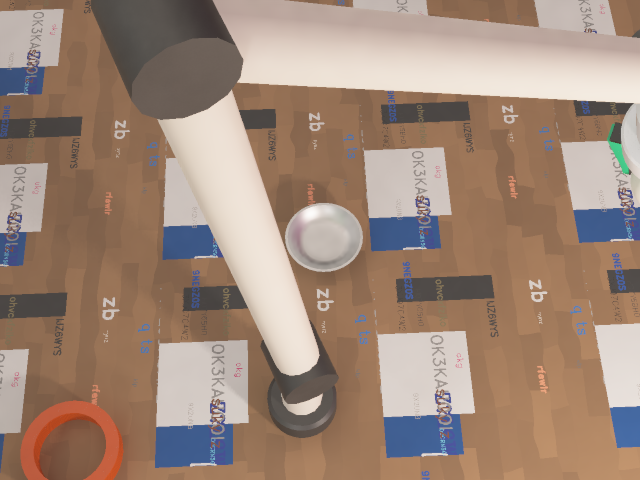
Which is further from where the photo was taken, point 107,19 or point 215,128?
point 215,128

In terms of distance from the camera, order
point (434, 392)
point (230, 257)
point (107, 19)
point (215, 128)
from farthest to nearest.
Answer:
point (434, 392) > point (230, 257) > point (215, 128) > point (107, 19)

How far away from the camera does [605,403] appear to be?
3.498 feet

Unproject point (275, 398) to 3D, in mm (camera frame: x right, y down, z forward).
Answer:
(-47, 168, 1036)

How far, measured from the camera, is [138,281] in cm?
113.9

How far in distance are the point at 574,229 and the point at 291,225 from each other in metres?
0.338

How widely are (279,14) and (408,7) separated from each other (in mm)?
872

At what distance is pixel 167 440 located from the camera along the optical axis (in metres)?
1.051

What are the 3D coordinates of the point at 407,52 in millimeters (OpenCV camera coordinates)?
(48, -102, 529)

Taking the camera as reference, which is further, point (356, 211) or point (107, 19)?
point (356, 211)

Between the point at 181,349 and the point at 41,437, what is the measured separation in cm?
17.6

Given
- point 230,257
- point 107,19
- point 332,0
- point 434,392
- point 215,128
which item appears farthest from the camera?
point 332,0

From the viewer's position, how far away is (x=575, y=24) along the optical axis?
130.9 cm

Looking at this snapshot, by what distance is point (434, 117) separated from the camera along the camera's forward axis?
1.242 meters

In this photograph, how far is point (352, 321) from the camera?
1113 mm

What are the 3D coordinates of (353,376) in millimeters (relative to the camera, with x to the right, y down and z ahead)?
(37, 152, 1083)

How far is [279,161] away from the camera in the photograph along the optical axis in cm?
121.3

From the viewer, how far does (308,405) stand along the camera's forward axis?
1.003 metres

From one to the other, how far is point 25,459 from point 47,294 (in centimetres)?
20.1

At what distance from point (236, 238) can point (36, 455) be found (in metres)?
0.517

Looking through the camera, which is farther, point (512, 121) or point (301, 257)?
point (512, 121)

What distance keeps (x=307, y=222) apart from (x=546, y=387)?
0.334 m

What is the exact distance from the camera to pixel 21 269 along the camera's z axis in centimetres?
114.7
